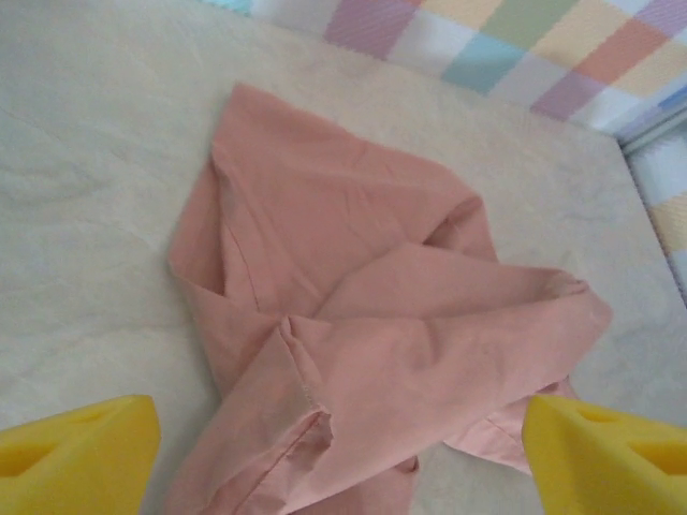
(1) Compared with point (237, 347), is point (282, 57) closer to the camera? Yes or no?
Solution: no
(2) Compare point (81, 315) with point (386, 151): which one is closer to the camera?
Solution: point (81, 315)
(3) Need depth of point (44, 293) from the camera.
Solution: 0.276 meters
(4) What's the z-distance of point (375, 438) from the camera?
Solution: 0.269 meters
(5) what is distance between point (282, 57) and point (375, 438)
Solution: 0.393 meters
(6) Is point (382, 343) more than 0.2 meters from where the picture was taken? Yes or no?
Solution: yes
